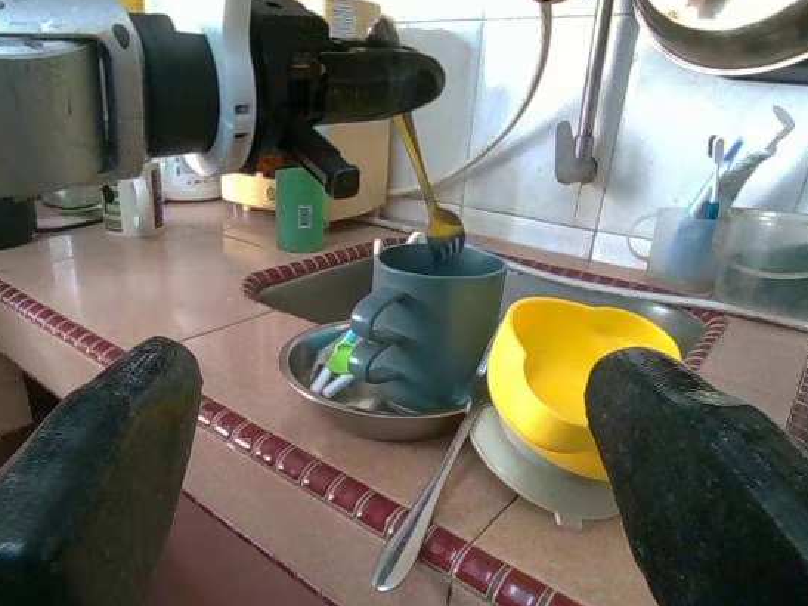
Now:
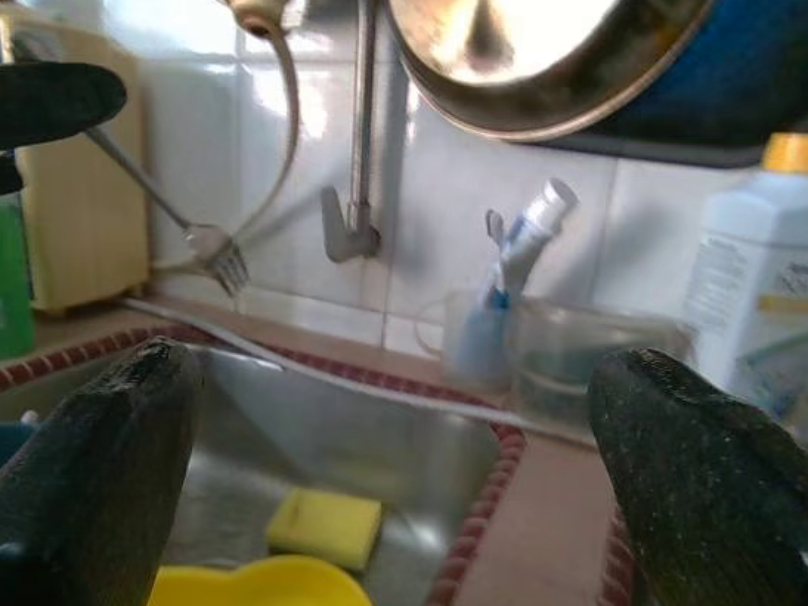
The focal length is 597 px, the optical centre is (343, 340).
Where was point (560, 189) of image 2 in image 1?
[780, 115]
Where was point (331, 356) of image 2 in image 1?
[549, 263]
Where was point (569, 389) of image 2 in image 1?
[776, 276]
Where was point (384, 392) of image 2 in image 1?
[600, 286]
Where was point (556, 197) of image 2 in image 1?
[776, 121]
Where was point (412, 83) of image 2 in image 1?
[645, 31]
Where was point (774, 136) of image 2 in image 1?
out of view
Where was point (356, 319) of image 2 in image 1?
[568, 236]
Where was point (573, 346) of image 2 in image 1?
[780, 243]
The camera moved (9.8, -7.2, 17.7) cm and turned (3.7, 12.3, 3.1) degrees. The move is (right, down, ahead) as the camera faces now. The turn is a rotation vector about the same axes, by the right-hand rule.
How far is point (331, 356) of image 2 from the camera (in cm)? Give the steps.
Same point in image 1: (549, 263)
Lens distortion: small
With the camera's turn undone = (549, 263) rotated by (-3.7, -12.3, -3.1) degrees = (410, 298)
Disparity in x = 410 - 331 = 79 px
Pixels from centre = 410 - 343 = 67 px
Depth = (focal length * move right - pixels from centre * move ahead) / disparity = (597 * 9.8 - 67 * 17.7) / 79 = (5850.6 - 1185.9) / 79 = 4664.7 / 79 = 59.0 cm
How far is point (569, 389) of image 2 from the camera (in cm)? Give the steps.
Same point in image 1: (776, 276)
Lens distortion: small
With the camera's turn undone = (776, 276) rotated by (-3.7, -12.3, -3.1) degrees = (600, 303)
Disparity in y = 303 - 389 = -86 px
Pixels from centre = 303 - 340 = -37 px
Depth = (focal length * move down - pixels from centre * move ahead) / disparity = (597 * (-7.2) - (-37) * 17.7) / (-86) = (-4298.4 - (-654.9)) / (-86) = -3643.5 / (-86) = 42.4 cm
